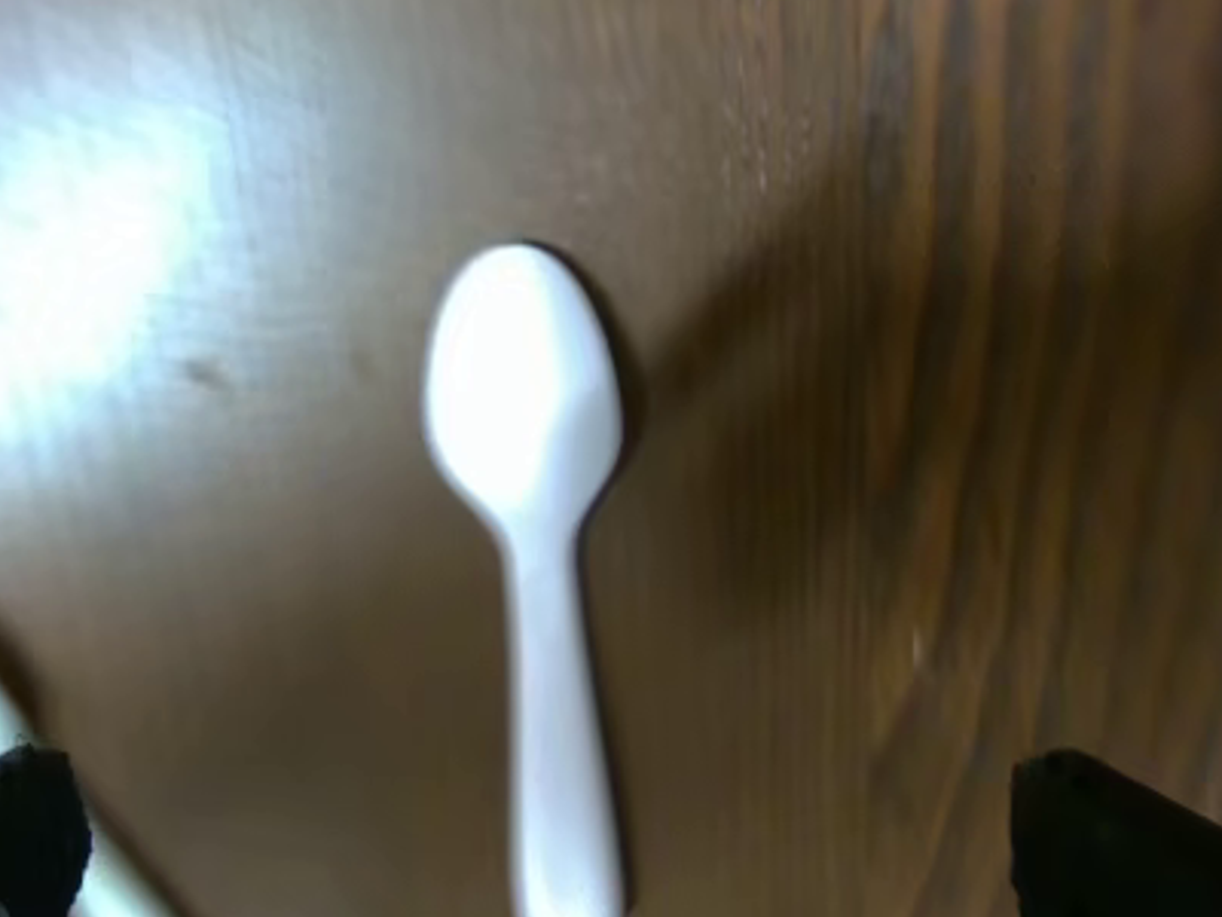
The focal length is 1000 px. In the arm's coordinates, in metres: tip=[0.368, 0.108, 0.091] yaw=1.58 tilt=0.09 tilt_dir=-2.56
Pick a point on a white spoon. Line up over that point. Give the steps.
White spoon: pixel (526, 426)
Spot straight below the gripper: (552, 443)
Error right in the picture ≈ -0.005 m
Error up in the picture ≈ 0.004 m
Picture right, in the arm's axes = (cos(yaw), sin(yaw)) = (cos(1.58), sin(1.58)) = (-0.009, 1.000)
Picture up, in the arm's axes = (-sin(yaw), cos(yaw)) = (-1.000, -0.009)
Move = error right × picture right + error up × picture up = -0.005 × (-0.009, 1.000) + 0.004 × (-1.000, -0.009) = (-0.004, -0.005) m
New position = tip + move = (0.368, 0.108) + (-0.004, -0.005) = (0.364, 0.103) m
Distance to move = √((-0.004)² + (-0.005)²) = 0.006 m
Lined up before the move (within 0.02 m)? 0.006 < 0.02, so yes
